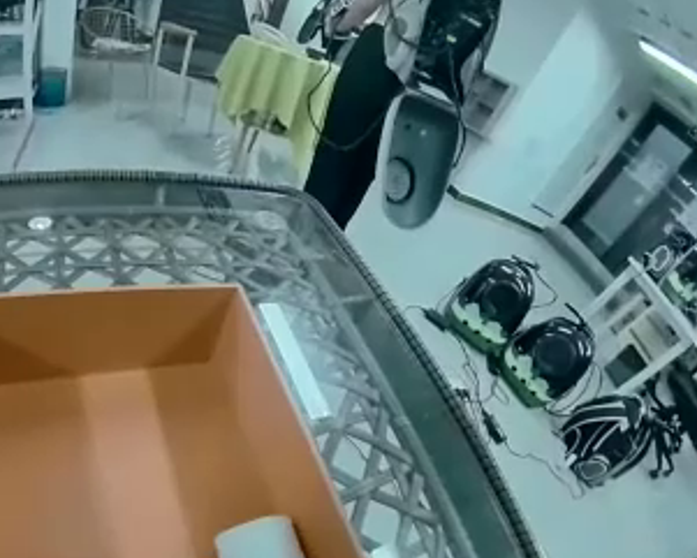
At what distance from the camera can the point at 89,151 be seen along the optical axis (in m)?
1.69

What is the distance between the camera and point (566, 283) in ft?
12.88

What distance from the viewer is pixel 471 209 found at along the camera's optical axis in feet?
12.89

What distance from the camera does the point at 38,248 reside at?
0.683 feet

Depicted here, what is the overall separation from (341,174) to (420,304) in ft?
2.52

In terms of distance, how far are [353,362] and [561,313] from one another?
3369 mm

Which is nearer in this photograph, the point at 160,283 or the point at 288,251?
the point at 160,283

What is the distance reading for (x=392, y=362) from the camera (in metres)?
0.28

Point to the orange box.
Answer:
[65, 450]

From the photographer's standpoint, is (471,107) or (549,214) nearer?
(471,107)

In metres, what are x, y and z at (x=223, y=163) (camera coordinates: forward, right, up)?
(2.156, -0.731, 0.748)

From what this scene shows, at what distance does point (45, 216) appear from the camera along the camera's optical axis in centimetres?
23.5

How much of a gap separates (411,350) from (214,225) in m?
0.21

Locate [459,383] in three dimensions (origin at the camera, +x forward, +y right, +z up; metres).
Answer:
(1.484, 0.489, -0.421)

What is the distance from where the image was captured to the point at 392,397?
9.92 inches

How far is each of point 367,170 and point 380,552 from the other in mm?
1423

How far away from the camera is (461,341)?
68.25 inches

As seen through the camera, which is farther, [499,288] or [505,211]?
[505,211]
